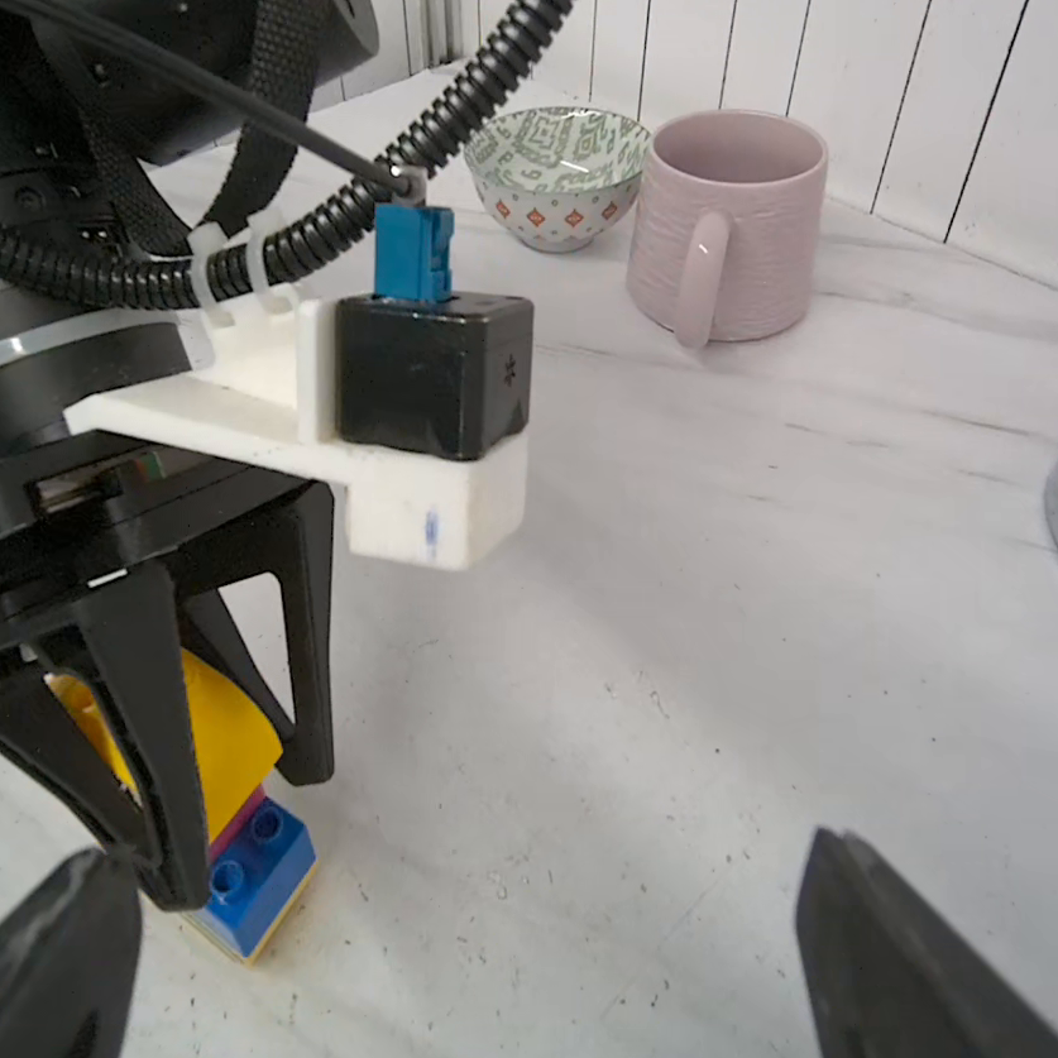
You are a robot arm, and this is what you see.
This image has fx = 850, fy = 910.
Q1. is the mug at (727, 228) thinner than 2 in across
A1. No.

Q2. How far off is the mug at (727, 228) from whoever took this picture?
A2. Roughly 399 mm.

